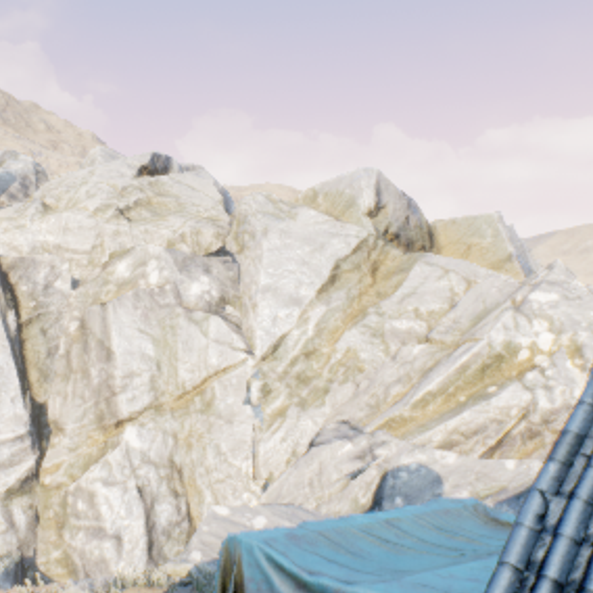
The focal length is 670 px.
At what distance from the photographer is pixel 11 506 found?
993 inches

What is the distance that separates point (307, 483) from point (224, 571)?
14.3 m

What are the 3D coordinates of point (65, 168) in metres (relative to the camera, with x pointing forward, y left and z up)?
(68.79, 25.26, 14.02)

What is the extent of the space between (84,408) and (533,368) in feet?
53.9

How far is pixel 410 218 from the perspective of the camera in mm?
31638

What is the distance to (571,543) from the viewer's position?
348 centimetres

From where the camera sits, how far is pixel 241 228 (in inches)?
1209

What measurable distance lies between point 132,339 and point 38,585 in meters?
14.5

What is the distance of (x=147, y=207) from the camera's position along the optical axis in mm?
33238

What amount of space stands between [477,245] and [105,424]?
18.4 meters

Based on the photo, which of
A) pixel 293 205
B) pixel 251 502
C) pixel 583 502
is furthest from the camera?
pixel 293 205

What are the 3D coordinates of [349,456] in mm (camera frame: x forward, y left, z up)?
(20062, -1272, -4400)

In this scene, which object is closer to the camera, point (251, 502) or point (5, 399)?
point (251, 502)

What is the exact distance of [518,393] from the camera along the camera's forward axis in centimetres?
1936

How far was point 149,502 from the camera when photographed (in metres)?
23.6

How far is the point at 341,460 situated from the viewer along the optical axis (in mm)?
20107

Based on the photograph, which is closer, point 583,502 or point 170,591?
point 583,502

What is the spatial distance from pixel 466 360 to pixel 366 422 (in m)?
3.83

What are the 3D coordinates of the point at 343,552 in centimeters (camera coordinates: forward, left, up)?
(610, -32, -213)

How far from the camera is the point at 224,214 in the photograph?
108ft

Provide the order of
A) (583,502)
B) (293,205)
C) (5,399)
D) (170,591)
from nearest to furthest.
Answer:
(583,502)
(170,591)
(5,399)
(293,205)

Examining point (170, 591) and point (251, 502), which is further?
point (251, 502)

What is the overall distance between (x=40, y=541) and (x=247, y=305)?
39.3 feet
